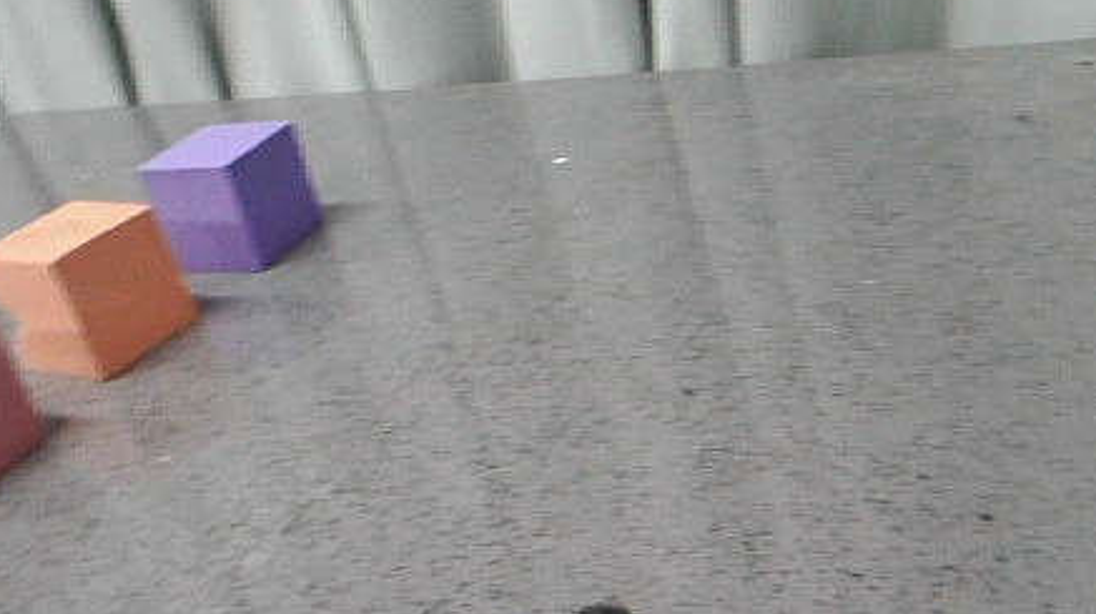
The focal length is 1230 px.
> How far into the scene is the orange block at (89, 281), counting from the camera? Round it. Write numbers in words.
Fifty-five centimetres
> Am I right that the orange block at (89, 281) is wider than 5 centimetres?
Yes
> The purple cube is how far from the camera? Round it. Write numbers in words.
Sixty-two centimetres
